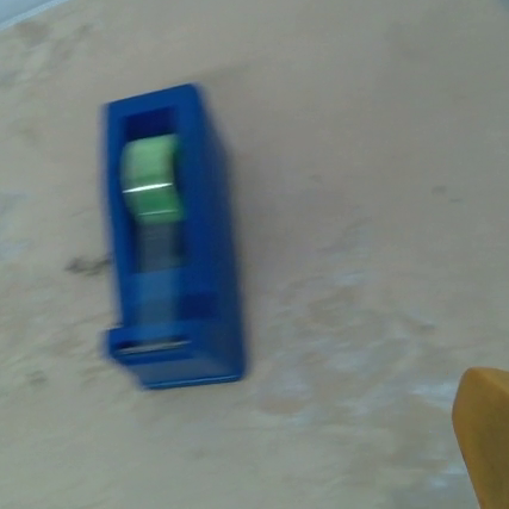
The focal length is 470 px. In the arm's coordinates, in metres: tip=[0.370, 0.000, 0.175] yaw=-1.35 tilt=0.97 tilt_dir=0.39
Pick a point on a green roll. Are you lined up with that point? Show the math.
Green roll: pixel (149, 179)
Spot straight below the gripper: (296, 434)
Offset right in the image ≈ -0.054 m
Offset up in the image ≈ 0.105 m
Image right, in the arm's axes = (cos(yaw), sin(yaw)) = (cos(-1.35), sin(-1.35)) = (0.219, -0.976)
Image up, in the arm's axes = (-sin(yaw), cos(yaw)) = (0.976, 0.219)
Move = offset right × image right + offset up × image up = -0.054 × (0.219, -0.976) + 0.105 × (0.976, 0.219) = (0.091, 0.076) m
Target = tip + move = (0.370, 0.000) + (0.091, 0.076) = (0.461, 0.076) m
Distance to move = √(0.091² + 0.076²) = 0.119 m
Lined up (within 0.02 m)? 0.119 ≥ 0.02, so no
